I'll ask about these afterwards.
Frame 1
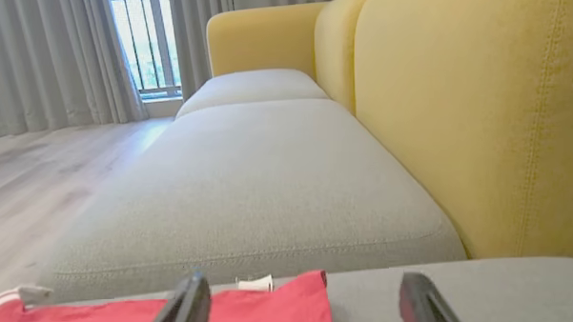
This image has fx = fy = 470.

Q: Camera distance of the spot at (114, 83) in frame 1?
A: Estimated at 3.59 metres.
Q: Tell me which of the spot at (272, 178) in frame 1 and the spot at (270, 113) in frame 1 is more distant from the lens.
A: The spot at (270, 113) in frame 1 is further away.
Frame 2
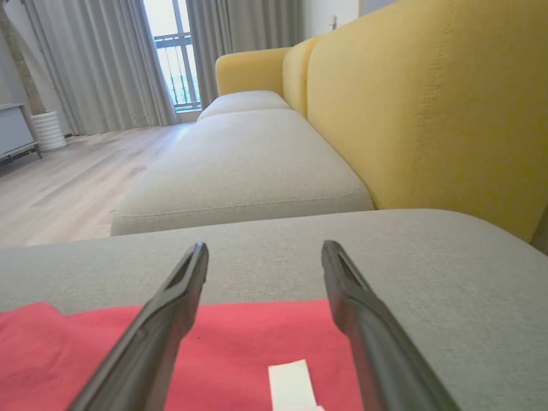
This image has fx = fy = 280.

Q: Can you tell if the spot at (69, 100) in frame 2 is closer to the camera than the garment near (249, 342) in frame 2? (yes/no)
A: no
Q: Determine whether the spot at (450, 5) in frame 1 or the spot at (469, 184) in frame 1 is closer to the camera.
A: The nearer one is the spot at (469, 184) in frame 1.
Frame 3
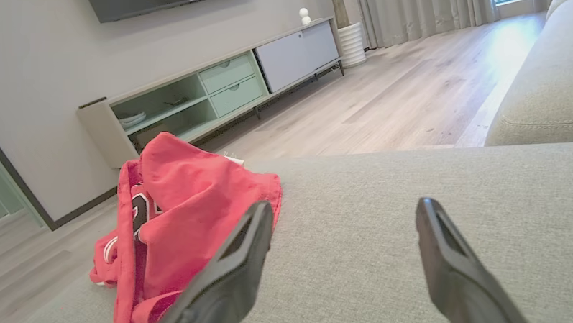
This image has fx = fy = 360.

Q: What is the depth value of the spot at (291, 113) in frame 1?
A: The depth is 1.25 metres.
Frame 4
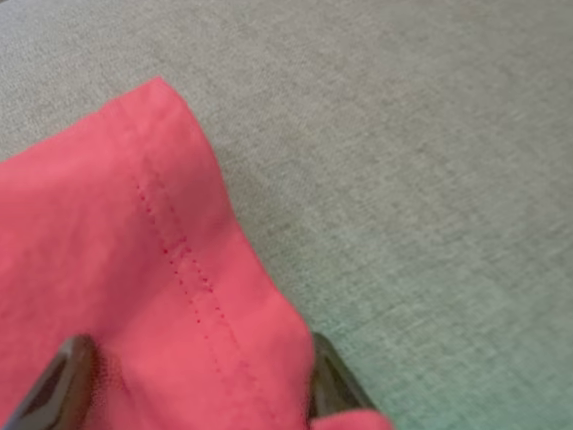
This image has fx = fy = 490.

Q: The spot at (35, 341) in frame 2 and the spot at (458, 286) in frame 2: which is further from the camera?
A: The spot at (458, 286) in frame 2, by depth.
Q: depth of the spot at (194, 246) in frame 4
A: Roughly 0.11 metres.
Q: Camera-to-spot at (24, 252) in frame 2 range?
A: The spot at (24, 252) in frame 2 sits about 0.37 metres away.
